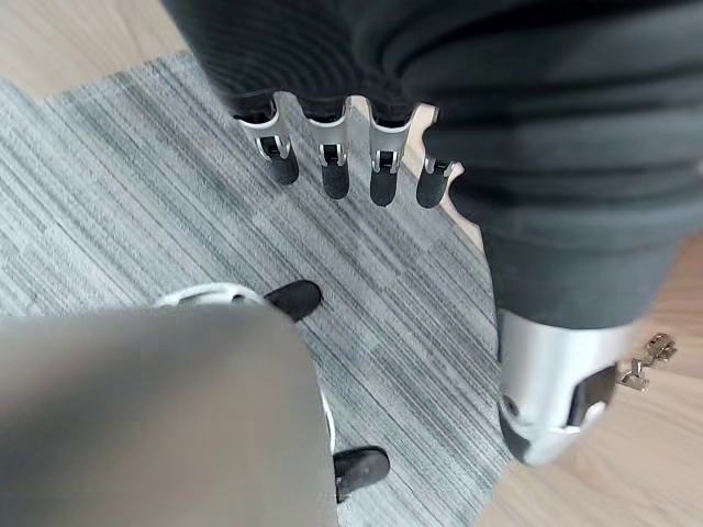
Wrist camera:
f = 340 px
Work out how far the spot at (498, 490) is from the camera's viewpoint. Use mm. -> 648 mm
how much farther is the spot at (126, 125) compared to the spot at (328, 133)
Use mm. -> 428 mm
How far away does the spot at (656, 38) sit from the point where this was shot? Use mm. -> 39 mm
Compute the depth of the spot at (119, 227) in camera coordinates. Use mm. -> 579 mm
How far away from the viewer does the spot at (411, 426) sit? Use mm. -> 633 mm
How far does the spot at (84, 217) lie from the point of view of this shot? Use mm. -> 571 mm
